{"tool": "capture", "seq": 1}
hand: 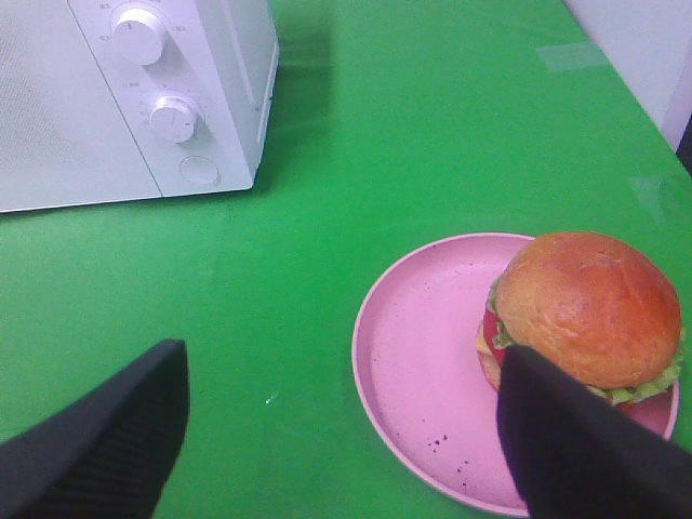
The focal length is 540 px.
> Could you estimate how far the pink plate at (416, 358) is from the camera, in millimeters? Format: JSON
{"result_mm": 403}
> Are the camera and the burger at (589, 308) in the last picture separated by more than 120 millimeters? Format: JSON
{"result": true}
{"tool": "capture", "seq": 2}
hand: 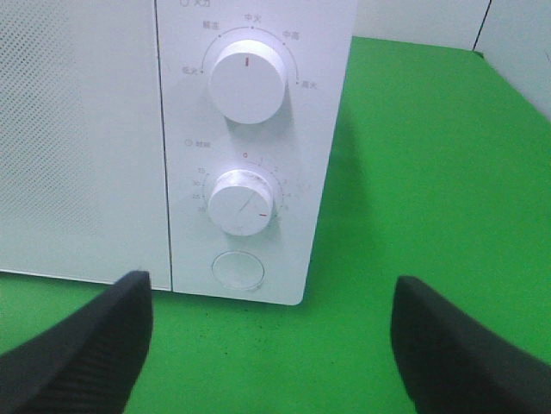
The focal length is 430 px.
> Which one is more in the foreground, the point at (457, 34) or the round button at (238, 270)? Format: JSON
{"result": "round button at (238, 270)"}
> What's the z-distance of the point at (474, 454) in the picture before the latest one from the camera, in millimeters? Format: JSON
{"result_mm": 353}
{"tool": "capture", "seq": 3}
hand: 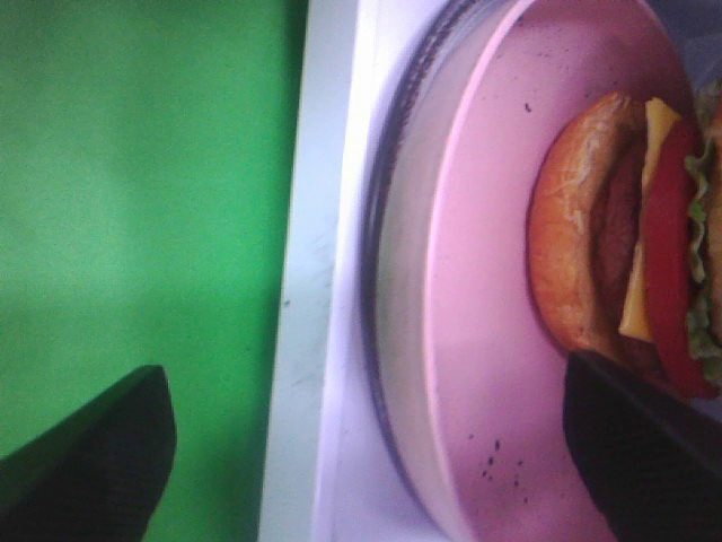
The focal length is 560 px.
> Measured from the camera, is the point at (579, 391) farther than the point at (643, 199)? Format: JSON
{"result": false}
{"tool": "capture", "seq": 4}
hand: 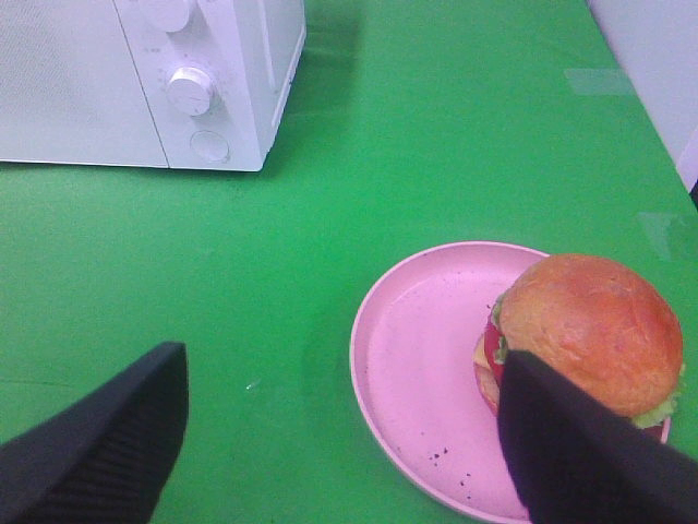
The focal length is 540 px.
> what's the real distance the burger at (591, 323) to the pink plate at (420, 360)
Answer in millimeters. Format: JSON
{"result_mm": 131}
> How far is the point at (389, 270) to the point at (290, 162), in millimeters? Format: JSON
{"result_mm": 171}
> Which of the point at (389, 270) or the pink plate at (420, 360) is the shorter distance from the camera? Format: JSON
{"result": "pink plate at (420, 360)"}
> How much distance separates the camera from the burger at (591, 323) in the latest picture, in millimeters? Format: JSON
{"result_mm": 307}
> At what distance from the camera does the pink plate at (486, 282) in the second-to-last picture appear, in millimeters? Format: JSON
{"result_mm": 193}
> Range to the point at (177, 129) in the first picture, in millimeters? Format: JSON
{"result_mm": 459}
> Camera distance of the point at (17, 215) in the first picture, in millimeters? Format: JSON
{"result_mm": 565}
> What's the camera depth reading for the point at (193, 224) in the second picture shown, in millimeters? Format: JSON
{"result_mm": 270}
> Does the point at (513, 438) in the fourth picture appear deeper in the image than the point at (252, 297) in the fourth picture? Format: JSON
{"result": false}
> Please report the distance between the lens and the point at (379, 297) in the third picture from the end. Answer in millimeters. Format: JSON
{"result_mm": 347}
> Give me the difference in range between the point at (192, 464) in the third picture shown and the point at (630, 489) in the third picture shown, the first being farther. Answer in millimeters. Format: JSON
{"result_mm": 81}
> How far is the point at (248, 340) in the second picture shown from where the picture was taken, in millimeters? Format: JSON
{"result_mm": 300}
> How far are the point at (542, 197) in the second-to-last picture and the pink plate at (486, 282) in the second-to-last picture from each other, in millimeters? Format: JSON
{"result_mm": 37}
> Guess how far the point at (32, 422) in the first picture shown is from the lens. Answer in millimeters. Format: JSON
{"result_mm": 407}
